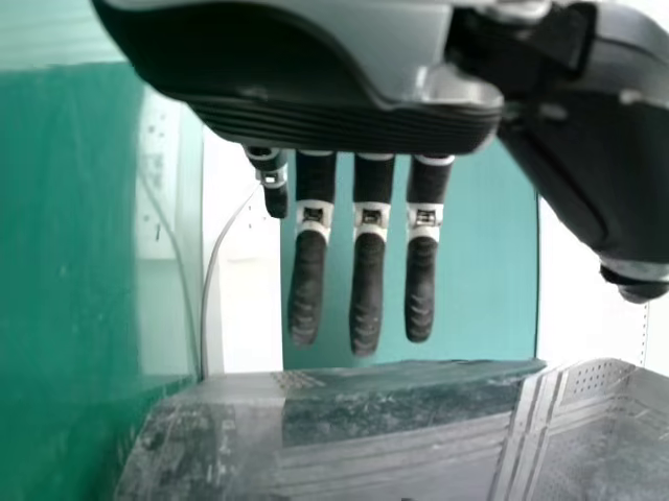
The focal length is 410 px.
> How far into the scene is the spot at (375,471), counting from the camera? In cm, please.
around 14.0 cm
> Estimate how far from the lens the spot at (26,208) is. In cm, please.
around 10.7 cm
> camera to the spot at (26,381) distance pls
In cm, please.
around 9.7 cm
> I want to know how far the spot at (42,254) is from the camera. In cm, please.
around 11.6 cm
